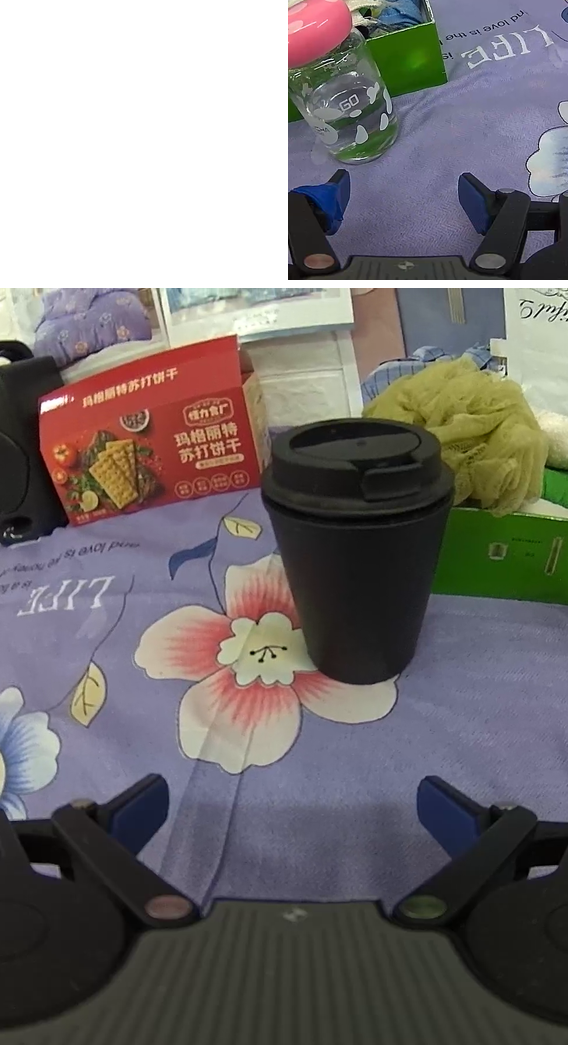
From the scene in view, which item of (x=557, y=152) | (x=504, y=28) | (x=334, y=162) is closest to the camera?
(x=557, y=152)

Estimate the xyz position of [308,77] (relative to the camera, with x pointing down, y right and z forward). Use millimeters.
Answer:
(-39, -78, 176)

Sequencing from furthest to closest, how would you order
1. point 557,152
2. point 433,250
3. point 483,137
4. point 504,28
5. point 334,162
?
point 504,28 → point 334,162 → point 483,137 → point 557,152 → point 433,250

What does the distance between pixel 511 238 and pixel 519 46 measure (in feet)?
0.838

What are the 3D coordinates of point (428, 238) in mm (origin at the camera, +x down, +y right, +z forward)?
(60, 1, 173)

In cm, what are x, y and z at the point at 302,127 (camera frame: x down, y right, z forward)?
(-1.1, -13.0, 28.3)

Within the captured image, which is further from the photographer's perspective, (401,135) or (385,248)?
(401,135)

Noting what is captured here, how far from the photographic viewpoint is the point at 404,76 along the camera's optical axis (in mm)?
262

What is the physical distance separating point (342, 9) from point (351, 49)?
0.090ft

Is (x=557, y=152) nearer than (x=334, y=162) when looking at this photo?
Yes

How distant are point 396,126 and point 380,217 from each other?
82 millimetres

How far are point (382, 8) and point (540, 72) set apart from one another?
19.4 centimetres

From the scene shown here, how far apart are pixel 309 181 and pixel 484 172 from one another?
141mm

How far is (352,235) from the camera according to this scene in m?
0.186

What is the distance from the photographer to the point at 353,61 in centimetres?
18.6

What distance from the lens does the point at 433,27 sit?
0.231 m

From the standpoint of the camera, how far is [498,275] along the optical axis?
2.27 inches

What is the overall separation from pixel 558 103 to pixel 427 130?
0.369 ft

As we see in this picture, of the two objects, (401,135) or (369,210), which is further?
(401,135)

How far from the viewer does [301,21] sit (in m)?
0.153

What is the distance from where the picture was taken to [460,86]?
0.264 meters

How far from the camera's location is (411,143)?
234 mm

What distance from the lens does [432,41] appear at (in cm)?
24.1
